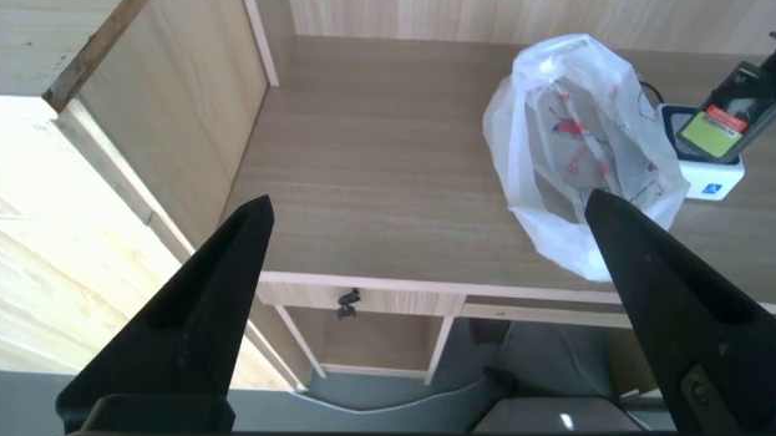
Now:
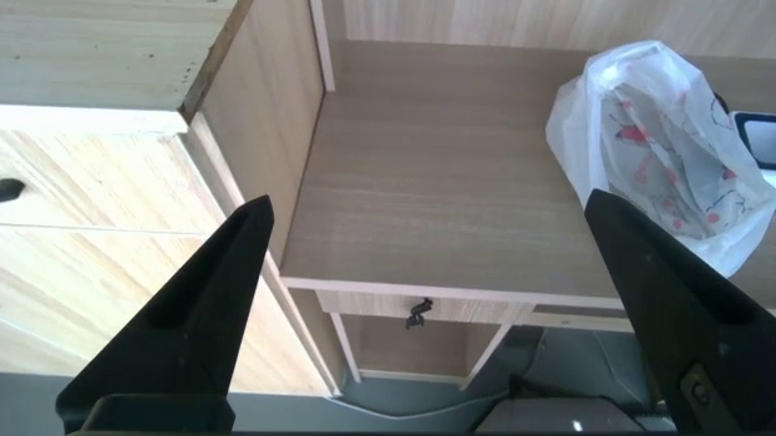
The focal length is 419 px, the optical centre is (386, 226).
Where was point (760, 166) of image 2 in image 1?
[679, 157]
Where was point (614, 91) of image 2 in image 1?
[554, 84]
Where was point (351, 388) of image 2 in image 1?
[317, 382]
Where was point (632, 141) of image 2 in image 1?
[568, 134]
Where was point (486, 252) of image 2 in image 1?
[412, 242]
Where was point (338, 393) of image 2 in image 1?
[301, 387]
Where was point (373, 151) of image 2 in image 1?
[310, 144]
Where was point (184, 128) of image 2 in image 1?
[55, 115]
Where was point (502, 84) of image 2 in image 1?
[446, 78]
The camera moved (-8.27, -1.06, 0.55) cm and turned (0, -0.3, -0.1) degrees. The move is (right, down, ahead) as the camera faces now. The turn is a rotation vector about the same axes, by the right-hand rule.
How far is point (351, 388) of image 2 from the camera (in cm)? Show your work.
Same point in image 1: (317, 382)
Lens distortion: small
With the camera's turn undone = (317, 382) rotated by (0, 0.3, 0.1) degrees = (319, 382)
Disparity in x = 319 − 351 = -32 px
Pixels from centre = 319 − 386 = -67 px
Depth = (focal length × move right − pixels from centre × move ahead) / disparity = (419 × (-8.27) − (-67) × 0.55) / (-32) = (-3465.13 − (-36.85)) / (-32) = -3428.28 / (-32) = 107.1 cm
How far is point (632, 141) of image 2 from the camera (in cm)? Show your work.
Same point in image 1: (568, 134)
Lens distortion: small
With the camera's turn undone = (568, 134) rotated by (0, 0.3, 0.1) degrees = (571, 134)
Disparity in x = 571 − 632 = -61 px
Pixels from centre = 571 − 386 = 185 px
Depth = (focal length × move right − pixels from centre × move ahead) / disparity = (419 × (-8.27) − 185 × 0.55) / (-61) = (-3465.13 − 101.75) / (-61) = -3566.88 / (-61) = 58.5 cm
